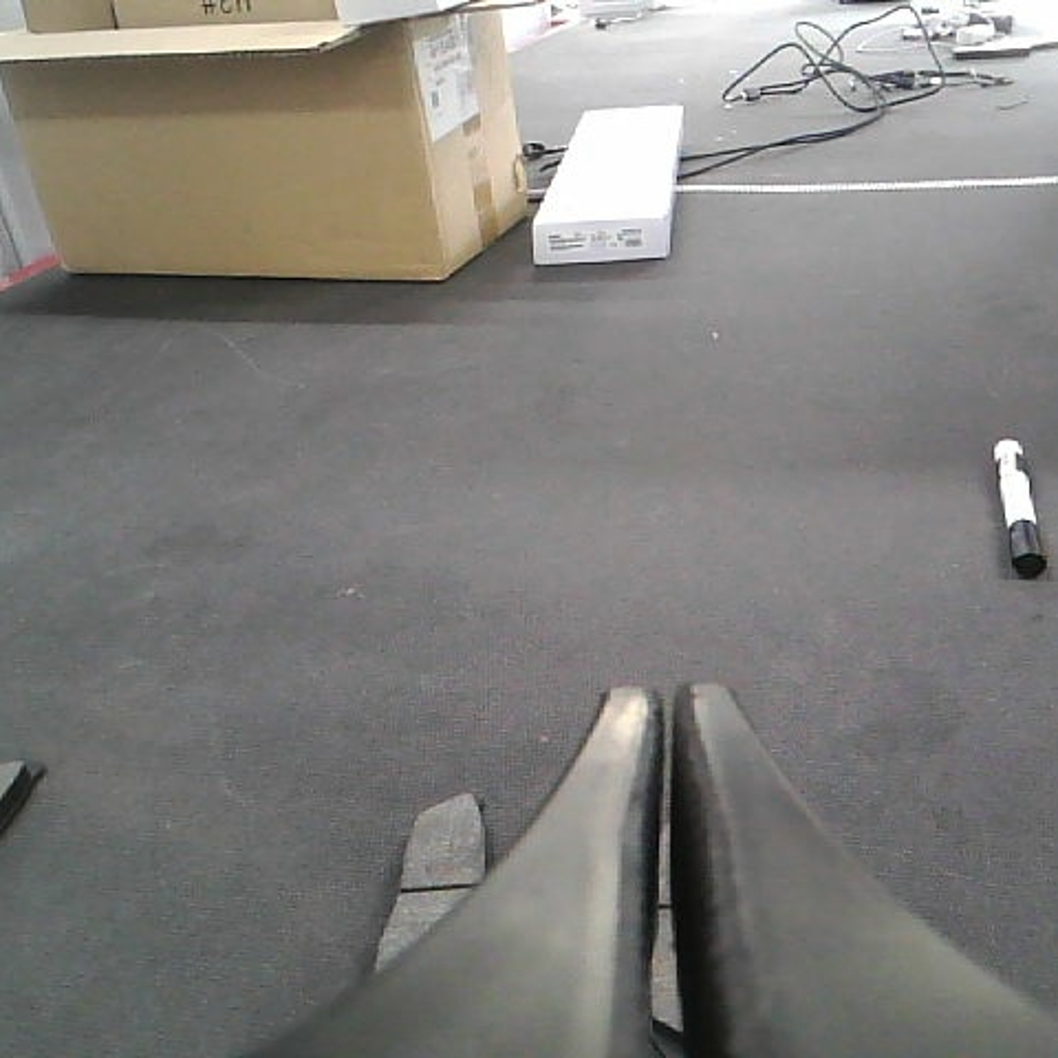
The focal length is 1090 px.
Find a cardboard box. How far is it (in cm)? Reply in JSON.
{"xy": [281, 148], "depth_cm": 108.0}
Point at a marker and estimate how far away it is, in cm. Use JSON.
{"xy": [1026, 545], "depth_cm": 59.4}
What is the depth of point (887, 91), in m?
1.848
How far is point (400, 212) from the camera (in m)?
1.086
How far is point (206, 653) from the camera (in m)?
0.586
